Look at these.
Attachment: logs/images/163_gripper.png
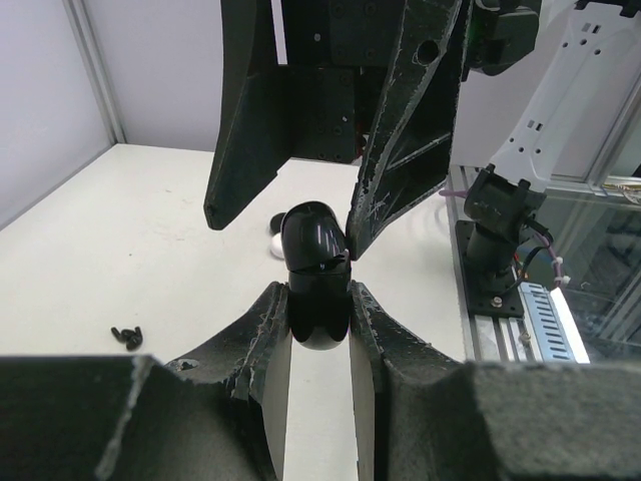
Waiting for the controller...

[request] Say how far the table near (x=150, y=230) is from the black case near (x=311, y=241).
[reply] 0.563 m
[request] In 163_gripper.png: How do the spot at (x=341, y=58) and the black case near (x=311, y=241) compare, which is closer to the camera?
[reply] the black case near (x=311, y=241)
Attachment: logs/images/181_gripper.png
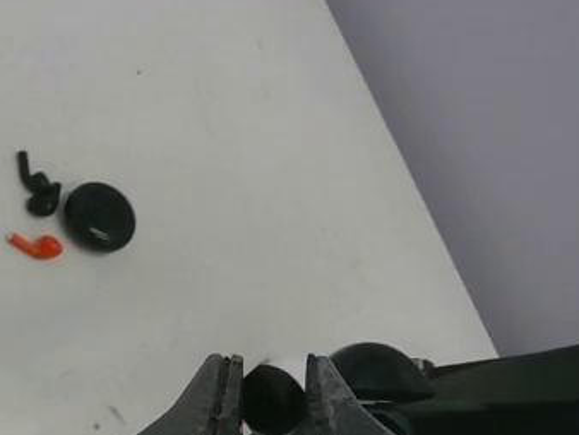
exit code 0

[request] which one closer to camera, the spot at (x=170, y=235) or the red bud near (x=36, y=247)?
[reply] the red bud near (x=36, y=247)
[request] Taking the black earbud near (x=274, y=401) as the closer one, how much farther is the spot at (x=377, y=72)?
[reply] 0.701 m
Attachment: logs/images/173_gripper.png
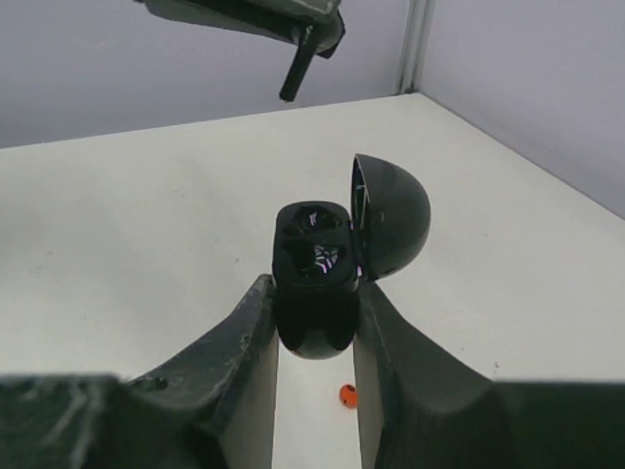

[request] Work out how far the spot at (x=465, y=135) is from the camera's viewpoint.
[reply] 0.728 m
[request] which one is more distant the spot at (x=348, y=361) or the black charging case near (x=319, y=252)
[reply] the spot at (x=348, y=361)
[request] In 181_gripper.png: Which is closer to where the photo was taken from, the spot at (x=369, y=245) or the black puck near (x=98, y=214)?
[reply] the black puck near (x=98, y=214)
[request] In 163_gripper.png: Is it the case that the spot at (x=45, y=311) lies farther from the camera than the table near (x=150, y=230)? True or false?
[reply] false
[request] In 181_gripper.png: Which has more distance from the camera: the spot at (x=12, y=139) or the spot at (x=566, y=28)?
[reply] the spot at (x=566, y=28)
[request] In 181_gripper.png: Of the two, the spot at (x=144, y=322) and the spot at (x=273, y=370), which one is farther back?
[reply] the spot at (x=144, y=322)
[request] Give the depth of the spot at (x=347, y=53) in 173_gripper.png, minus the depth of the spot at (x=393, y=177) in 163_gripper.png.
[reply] 0.668 m
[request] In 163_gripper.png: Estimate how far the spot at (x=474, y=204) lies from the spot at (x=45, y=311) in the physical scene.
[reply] 0.558 m
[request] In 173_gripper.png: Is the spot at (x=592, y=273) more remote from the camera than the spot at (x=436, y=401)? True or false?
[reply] true
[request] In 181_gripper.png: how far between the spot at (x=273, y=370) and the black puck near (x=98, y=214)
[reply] 0.318 m
